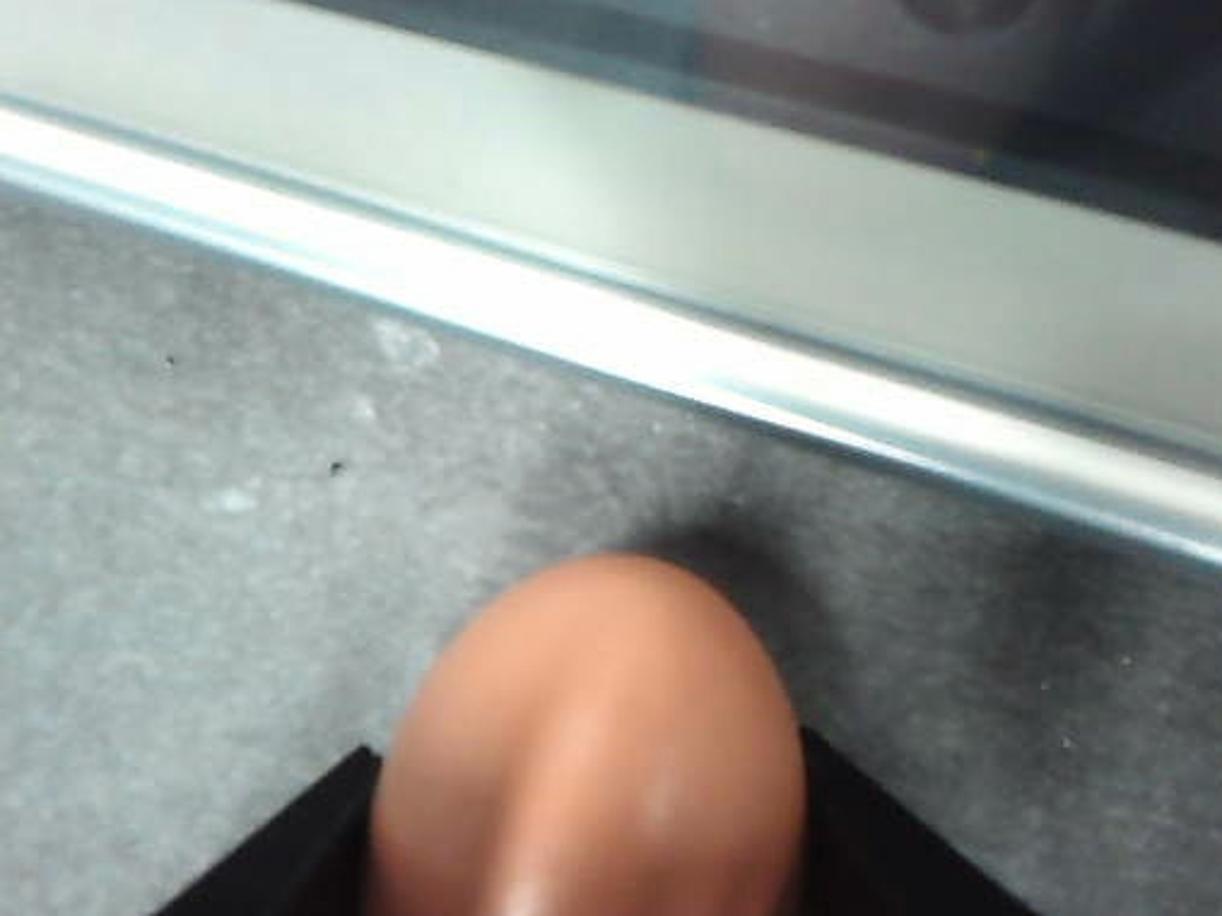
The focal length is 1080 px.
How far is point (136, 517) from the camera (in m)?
0.145
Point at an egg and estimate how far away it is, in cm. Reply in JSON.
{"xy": [589, 806], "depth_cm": 8.7}
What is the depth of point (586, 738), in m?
0.090
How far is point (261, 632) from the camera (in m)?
0.139
